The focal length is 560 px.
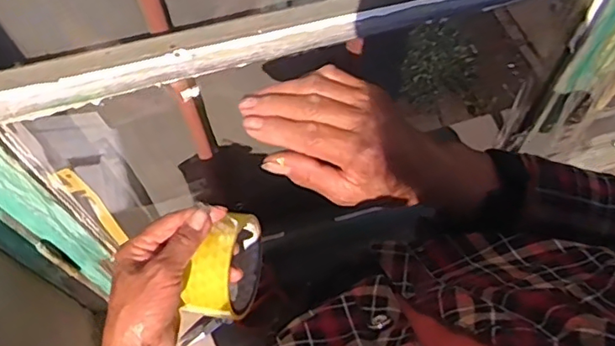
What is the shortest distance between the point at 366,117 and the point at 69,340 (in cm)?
47.0

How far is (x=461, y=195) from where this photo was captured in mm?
398

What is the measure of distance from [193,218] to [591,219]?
301 mm

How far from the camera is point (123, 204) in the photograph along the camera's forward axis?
834 mm

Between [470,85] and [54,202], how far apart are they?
206.2 centimetres

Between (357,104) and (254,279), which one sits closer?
(357,104)

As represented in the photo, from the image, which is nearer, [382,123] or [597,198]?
[382,123]

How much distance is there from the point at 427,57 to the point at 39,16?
194.5 centimetres

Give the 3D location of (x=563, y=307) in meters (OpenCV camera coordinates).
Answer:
(0.115, 0.061, 0.251)

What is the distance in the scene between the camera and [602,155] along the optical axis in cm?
76.3

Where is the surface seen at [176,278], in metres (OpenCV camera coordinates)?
(-0.097, 0.078, 0.415)

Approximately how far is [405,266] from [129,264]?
8.13 inches

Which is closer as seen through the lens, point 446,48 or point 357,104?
point 357,104

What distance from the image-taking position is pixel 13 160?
407 millimetres

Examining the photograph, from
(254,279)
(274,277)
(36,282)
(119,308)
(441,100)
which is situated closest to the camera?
(119,308)

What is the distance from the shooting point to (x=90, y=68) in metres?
0.361

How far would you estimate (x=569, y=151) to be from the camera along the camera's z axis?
0.740m

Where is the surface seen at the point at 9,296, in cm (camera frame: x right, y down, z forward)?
(-27.8, 11.5, 52.1)

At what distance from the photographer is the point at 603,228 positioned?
40.3 centimetres

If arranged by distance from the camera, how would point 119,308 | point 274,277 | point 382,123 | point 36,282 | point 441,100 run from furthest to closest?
point 441,100, point 274,277, point 36,282, point 119,308, point 382,123

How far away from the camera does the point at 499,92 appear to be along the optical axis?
2363 mm

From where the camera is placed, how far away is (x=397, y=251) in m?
0.385

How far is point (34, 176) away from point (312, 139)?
0.774 feet
